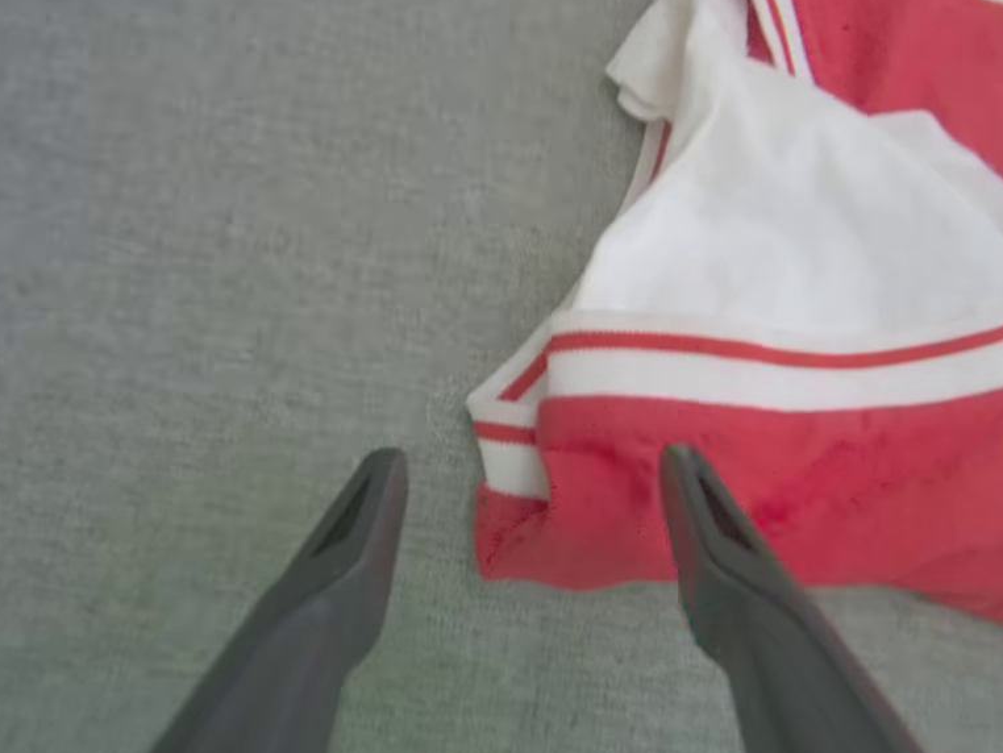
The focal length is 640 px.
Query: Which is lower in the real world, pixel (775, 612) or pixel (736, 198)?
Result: It's pixel (736, 198).
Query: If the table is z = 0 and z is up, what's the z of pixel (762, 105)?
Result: It's 2.3 centimetres up.
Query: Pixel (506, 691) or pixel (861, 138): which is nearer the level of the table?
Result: It's pixel (506, 691).
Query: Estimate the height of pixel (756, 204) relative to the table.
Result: It's 1.9 centimetres up.
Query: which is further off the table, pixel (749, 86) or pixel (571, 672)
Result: Pixel (749, 86) is higher.
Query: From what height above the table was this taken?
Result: It's 13.0 centimetres up.
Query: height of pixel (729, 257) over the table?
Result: Its height is 1.7 centimetres.
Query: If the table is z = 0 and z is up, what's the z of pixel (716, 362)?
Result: Its height is 1.7 centimetres.
